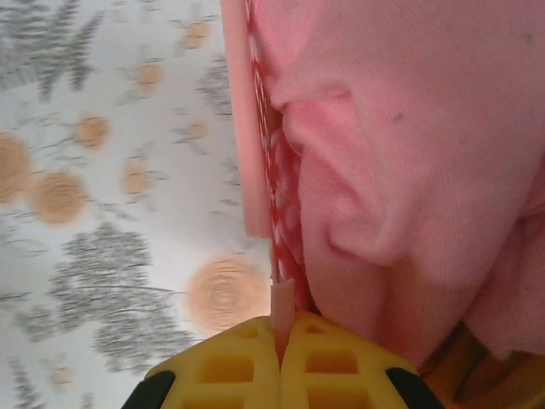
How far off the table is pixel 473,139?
About 103 millimetres

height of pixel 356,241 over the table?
About 88 millimetres

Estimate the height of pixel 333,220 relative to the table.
About 84 millimetres

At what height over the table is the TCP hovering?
About 71 millimetres

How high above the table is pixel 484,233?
About 96 millimetres

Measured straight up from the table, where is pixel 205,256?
About 0 millimetres

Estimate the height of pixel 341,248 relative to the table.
About 85 millimetres

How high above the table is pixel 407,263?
About 87 millimetres

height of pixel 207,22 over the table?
About 0 millimetres

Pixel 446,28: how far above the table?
About 105 millimetres

